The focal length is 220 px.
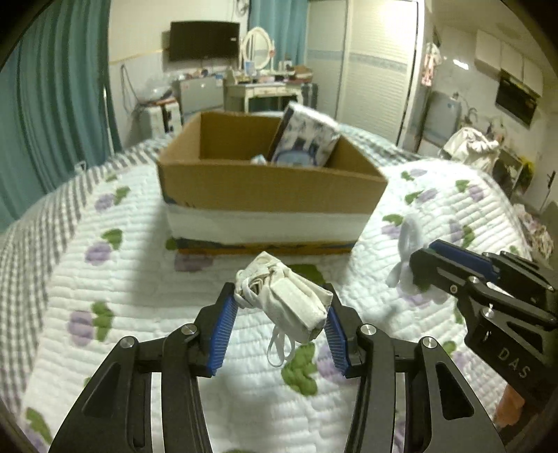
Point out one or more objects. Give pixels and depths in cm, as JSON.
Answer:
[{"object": "folded white cloth mask", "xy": [289, 300], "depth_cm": 8.8}, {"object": "cardboard box", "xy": [269, 188], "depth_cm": 17.2}]

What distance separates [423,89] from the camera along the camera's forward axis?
1591 millimetres

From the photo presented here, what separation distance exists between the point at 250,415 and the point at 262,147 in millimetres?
340

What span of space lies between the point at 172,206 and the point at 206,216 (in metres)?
0.03

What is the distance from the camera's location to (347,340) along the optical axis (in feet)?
0.23

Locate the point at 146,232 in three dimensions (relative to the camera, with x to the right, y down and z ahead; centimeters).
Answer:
(-16.4, -0.2, 23.8)

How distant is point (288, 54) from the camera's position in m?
1.90

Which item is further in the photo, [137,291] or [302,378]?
[137,291]

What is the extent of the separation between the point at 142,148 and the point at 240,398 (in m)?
0.48

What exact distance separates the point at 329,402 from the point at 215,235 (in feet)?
0.59

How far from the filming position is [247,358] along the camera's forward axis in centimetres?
15.6

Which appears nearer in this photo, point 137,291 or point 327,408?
point 327,408

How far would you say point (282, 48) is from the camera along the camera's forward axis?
1.81 metres

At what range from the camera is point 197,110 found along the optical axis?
4.768ft

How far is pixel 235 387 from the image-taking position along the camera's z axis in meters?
0.14

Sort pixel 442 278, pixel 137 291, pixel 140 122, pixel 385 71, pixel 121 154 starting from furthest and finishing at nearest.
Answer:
1. pixel 385 71
2. pixel 140 122
3. pixel 121 154
4. pixel 137 291
5. pixel 442 278

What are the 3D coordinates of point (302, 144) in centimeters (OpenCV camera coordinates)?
(3.6, -12.2, 27.3)

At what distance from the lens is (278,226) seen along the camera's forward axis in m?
0.20
